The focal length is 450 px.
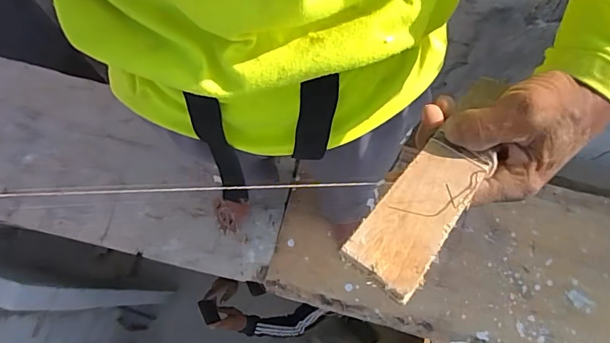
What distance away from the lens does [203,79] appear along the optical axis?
12.44 inches

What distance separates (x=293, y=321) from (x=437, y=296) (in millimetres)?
662

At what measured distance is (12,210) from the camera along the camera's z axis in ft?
3.87

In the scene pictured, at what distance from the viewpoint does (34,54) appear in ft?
7.15

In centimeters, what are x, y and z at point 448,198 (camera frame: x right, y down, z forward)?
(8.1, 1.6, 25.6)

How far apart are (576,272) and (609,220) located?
194 millimetres

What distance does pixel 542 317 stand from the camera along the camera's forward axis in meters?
1.17

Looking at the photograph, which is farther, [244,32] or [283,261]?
[283,261]

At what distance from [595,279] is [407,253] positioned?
1.22m

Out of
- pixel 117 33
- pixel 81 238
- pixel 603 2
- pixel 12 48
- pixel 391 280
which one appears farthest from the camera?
pixel 12 48

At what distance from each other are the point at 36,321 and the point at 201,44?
72.18 inches

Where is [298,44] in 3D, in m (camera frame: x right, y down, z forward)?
(-0.005, -0.088, 0.319)

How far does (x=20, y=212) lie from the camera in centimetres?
115.7

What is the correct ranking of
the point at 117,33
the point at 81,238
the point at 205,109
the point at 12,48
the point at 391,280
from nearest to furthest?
the point at 391,280
the point at 117,33
the point at 205,109
the point at 81,238
the point at 12,48

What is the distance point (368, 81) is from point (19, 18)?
232.3 cm

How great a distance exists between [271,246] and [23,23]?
5.896 feet

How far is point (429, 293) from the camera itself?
1.20 meters

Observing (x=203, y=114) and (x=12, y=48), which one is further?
(x=12, y=48)

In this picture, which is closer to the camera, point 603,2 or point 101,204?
point 603,2

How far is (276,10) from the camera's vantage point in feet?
0.88

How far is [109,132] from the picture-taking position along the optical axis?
4.158 feet

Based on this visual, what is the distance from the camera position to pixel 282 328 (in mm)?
1665

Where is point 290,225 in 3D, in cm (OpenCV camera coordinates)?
(-4.1, 15.0, 123.8)
